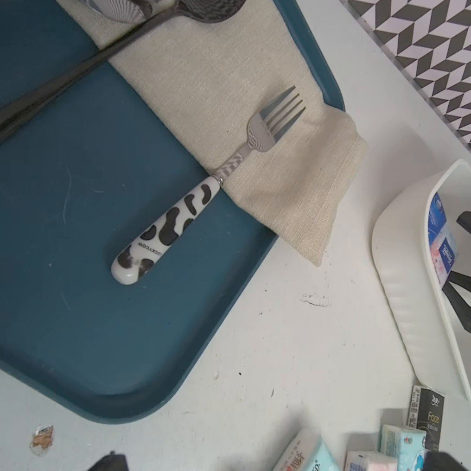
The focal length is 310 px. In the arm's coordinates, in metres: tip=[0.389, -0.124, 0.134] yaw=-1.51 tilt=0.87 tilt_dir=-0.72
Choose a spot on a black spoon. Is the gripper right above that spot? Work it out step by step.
Black spoon: at (37, 99)
Spot straight below the gripper: (132, 391)
Error right in the picture ~ -0.054 m
Error up in the picture ~ 0.139 m
Picture right, in the arm's axes = (cos(yaw), sin(yaw)) = (cos(-1.51), sin(-1.51)) = (0.061, -0.998)
Picture up, in the arm's axes = (-sin(yaw), cos(yaw)) = (0.998, 0.061)
Move = error right * picture right + error up * picture up = -0.054 * (0.061, -0.998) + 0.139 * (0.998, 0.061) = (0.135, 0.062) m
Target = tip + move = (0.389, -0.124) + (0.135, 0.062) = (0.524, -0.062) m
Length of the move = sqrt(0.135**2 + 0.062**2) = 0.149 m
Lined up (within 0.02 m)? 0.149 >= 0.02, so no
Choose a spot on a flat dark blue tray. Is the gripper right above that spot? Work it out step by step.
Flat dark blue tray: at (28, 275)
Spot straight below the gripper: (132, 391)
Error right in the picture ~ -0.052 m
Error up in the picture ~ 0.058 m
Picture right, in the arm's axes = (cos(yaw), sin(yaw)) = (cos(-1.51), sin(-1.51)) = (0.061, -0.998)
Picture up, in the arm's axes = (-sin(yaw), cos(yaw)) = (0.998, 0.061)
Move = error right * picture right + error up * picture up = -0.052 * (0.061, -0.998) + 0.058 * (0.998, 0.061) = (0.055, 0.055) m
Target = tip + move = (0.389, -0.124) + (0.055, 0.055) = (0.444, -0.069) m
Length of the move = sqrt(0.055**2 + 0.055**2) = 0.078 m
Lined up (within 0.02 m)? 0.078 >= 0.02, so no
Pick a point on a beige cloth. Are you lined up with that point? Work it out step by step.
Beige cloth: at (298, 189)
Spot straight below the gripper: (132, 391)
Error right in the picture ~ 0.108 m
Error up in the picture ~ 0.129 m
Picture right, in the arm's axes = (cos(yaw), sin(yaw)) = (cos(-1.51), sin(-1.51)) = (0.061, -0.998)
Picture up, in the arm's axes = (-sin(yaw), cos(yaw)) = (0.998, 0.061)
Move = error right * picture right + error up * picture up = 0.108 * (0.061, -0.998) + 0.129 * (0.998, 0.061) = (0.135, -0.100) m
Target = tip + move = (0.389, -0.124) + (0.135, -0.100) = (0.524, -0.224) m
Length of the move = sqrt(0.135**2 + (-0.100)**2) = 0.168 m
Lined up (within 0.02 m)? 0.168 >= 0.02, so no
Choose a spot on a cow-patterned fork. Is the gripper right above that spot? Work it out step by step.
Cow-patterned fork: at (182, 219)
Spot straight below the gripper: (132, 391)
Error right in the picture ~ 0.020 m
Error up in the picture ~ 0.094 m
Picture right, in the arm's axes = (cos(yaw), sin(yaw)) = (cos(-1.51), sin(-1.51)) = (0.061, -0.998)
Picture up, in the arm's axes = (-sin(yaw), cos(yaw)) = (0.998, 0.061)
Move = error right * picture right + error up * picture up = 0.020 * (0.061, -0.998) + 0.094 * (0.998, 0.061) = (0.095, -0.014) m
Target = tip + move = (0.389, -0.124) + (0.095, -0.014) = (0.484, -0.138) m
Length of the move = sqrt(0.095**2 + (-0.014)**2) = 0.096 m
Lined up (within 0.02 m)? 0.096 >= 0.02, so no
